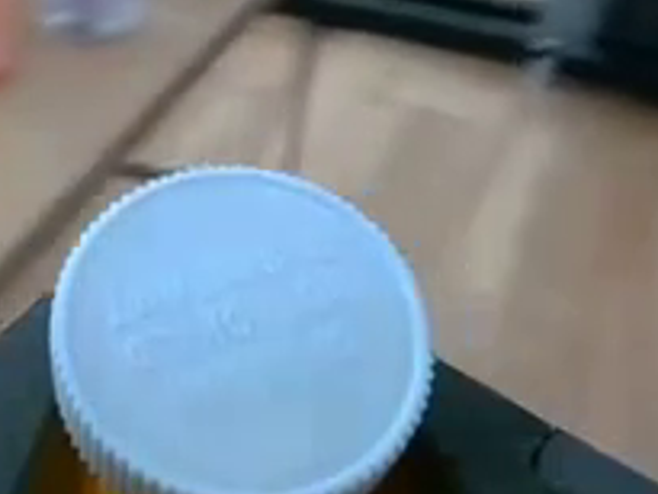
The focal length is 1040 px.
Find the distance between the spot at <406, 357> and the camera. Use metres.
Roughly 0.08 metres from the viewpoint.

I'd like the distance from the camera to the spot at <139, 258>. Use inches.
Around 3 inches.

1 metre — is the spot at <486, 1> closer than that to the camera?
Yes

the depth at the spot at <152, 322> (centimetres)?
Its depth is about 8 centimetres.

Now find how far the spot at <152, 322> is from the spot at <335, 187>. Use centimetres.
49 centimetres or so.

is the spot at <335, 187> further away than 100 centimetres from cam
No

